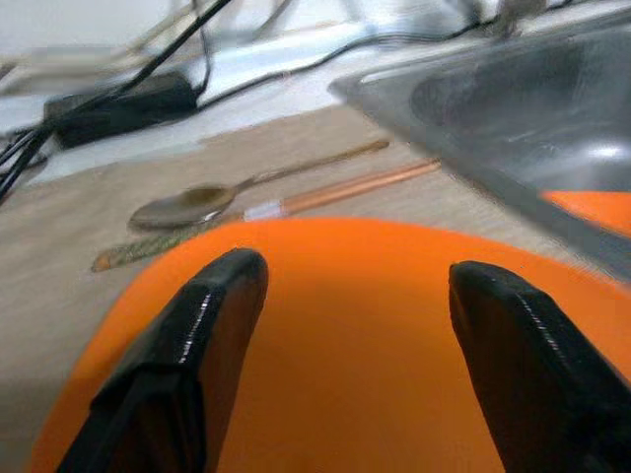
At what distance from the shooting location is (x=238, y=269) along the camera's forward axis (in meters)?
0.09

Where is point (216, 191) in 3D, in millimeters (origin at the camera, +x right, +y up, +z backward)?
(-72, 32, -278)

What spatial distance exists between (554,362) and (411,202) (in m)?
0.20

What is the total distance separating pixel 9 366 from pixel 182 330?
15.8cm

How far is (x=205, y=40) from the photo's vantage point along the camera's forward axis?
0.41 metres

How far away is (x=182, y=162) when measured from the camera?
32.0cm

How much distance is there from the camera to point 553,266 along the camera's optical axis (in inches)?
6.69

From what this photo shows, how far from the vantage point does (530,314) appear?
7.1 cm

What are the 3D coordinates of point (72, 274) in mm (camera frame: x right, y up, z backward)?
(-136, -20, -220)

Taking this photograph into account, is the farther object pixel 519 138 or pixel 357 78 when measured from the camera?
pixel 519 138

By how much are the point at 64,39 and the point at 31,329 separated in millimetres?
313

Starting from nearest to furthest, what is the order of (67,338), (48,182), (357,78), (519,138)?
(67,338), (48,182), (357,78), (519,138)

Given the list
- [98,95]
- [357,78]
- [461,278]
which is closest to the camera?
[461,278]

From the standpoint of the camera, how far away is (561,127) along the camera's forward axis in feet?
1.80

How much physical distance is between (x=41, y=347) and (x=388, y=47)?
1.527ft

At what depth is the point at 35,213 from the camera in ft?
0.91

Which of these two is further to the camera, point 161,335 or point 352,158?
point 352,158

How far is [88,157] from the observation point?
0.34m

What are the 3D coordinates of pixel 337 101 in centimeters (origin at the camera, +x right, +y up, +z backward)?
(1.7, 13.2, -38.9)

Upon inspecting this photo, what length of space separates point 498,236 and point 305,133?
0.612 ft

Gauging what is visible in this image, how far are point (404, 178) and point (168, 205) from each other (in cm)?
16.1

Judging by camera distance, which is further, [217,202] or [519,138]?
[519,138]

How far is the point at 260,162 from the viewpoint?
1.007 ft
